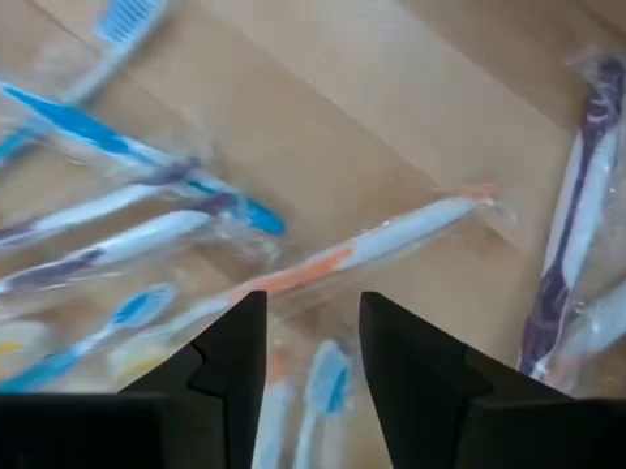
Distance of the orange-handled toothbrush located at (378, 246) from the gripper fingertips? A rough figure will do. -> 0.08 m
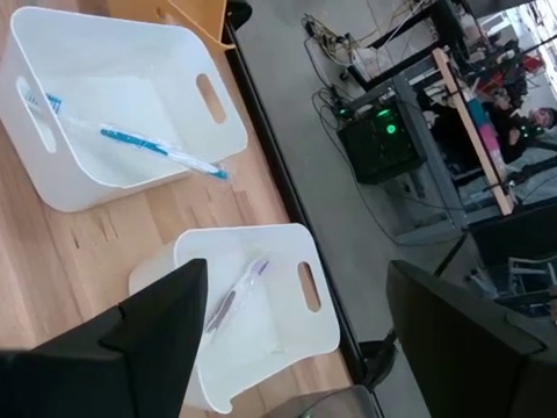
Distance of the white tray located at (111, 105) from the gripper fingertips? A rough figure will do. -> 0.34 m
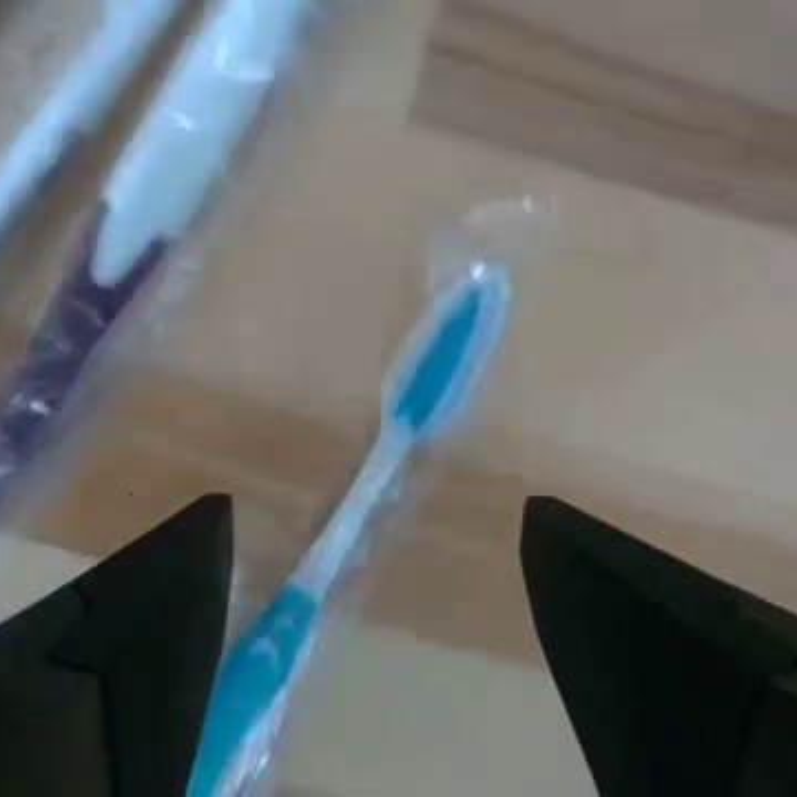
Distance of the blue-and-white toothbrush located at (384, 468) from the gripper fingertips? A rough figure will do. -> 0.02 m
